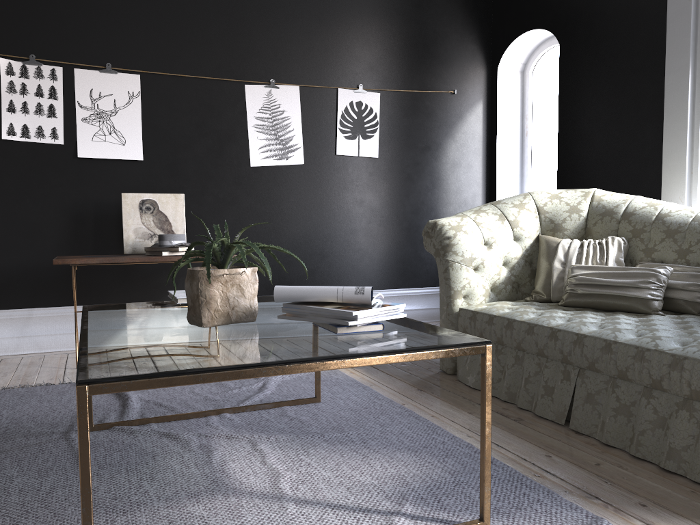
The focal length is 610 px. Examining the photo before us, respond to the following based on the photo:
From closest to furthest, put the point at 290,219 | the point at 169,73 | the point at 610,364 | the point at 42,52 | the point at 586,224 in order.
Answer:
the point at 610,364
the point at 586,224
the point at 42,52
the point at 169,73
the point at 290,219

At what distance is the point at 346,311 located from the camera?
181 centimetres

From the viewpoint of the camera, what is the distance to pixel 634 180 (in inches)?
172

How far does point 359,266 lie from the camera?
544 cm

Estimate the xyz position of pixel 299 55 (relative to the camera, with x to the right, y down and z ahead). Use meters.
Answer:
(-0.42, -1.84, 5.09)

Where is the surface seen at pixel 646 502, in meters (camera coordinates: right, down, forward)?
(0.96, 0.74, 1.96)

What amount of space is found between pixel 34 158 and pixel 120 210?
678 mm

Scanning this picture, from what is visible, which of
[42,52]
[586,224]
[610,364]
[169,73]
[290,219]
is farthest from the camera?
[290,219]

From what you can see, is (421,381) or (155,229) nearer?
(421,381)

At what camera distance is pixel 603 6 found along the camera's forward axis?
456cm

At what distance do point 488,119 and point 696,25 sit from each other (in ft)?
7.37

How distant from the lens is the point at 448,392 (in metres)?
3.29

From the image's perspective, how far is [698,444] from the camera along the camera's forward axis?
6.96 feet

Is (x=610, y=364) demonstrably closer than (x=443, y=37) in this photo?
Yes

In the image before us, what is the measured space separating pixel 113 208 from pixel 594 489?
3.85 m

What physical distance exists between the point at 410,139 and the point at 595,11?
1789mm

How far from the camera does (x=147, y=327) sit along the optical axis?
202cm

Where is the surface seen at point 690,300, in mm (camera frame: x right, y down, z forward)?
(1665, 126, 2962)

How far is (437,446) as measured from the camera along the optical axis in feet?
8.07

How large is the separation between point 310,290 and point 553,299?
202 centimetres

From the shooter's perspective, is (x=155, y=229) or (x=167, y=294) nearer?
(x=155, y=229)

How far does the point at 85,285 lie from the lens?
14.9 ft

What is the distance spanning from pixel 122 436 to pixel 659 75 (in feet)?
13.2
